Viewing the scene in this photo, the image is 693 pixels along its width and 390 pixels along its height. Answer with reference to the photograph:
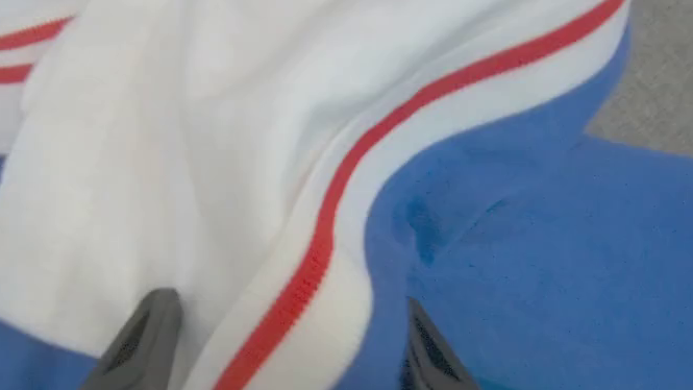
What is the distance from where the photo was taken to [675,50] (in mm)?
160

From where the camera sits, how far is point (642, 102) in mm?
151

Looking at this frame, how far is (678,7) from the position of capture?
16.6cm

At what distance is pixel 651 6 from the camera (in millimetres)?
164

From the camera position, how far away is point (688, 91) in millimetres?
155
